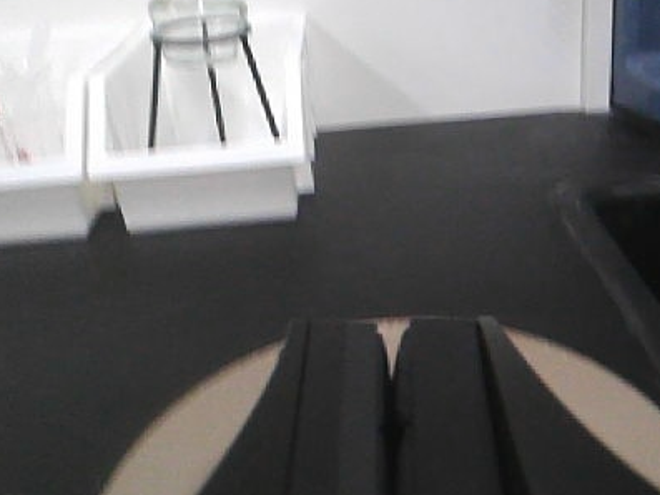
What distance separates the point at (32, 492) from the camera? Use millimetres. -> 402 millimetres
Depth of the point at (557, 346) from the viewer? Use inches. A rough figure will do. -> 18 inches
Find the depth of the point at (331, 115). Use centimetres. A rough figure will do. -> 83 centimetres
